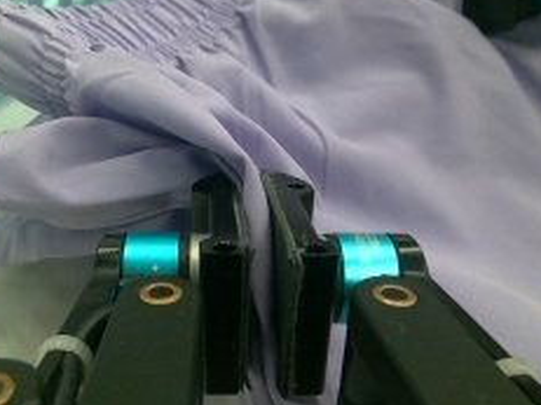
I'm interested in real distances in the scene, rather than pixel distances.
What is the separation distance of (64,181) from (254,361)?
57 mm

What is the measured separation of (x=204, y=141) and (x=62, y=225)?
42mm

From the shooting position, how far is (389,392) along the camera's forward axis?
6.5 centimetres

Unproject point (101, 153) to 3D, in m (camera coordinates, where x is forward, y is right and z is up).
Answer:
(0.115, -0.039, 0.011)

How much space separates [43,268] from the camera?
0.541 feet

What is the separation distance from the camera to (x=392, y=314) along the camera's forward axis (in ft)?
0.23

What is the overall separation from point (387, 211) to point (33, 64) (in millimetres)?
106

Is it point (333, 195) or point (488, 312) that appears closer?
point (488, 312)

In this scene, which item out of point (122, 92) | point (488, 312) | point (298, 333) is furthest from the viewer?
point (488, 312)

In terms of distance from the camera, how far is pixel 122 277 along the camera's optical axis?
8.5 centimetres

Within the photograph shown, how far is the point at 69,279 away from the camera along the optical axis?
16.6 centimetres

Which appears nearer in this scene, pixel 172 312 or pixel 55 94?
pixel 172 312

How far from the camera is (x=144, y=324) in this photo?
65mm

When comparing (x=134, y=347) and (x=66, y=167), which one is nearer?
(x=134, y=347)

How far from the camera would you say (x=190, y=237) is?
0.09 m

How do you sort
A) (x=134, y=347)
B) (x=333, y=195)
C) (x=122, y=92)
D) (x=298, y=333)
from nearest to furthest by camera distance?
(x=134, y=347)
(x=298, y=333)
(x=122, y=92)
(x=333, y=195)

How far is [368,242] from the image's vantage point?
0.298 ft

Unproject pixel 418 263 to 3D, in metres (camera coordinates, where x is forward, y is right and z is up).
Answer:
(0.089, 0.024, -0.010)

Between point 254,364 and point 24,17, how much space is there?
10.1cm

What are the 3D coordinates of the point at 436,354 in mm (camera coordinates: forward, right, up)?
(64, 20, -18)

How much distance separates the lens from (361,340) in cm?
7.3

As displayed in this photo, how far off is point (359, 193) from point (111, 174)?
0.248ft

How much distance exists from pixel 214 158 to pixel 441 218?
0.08 metres
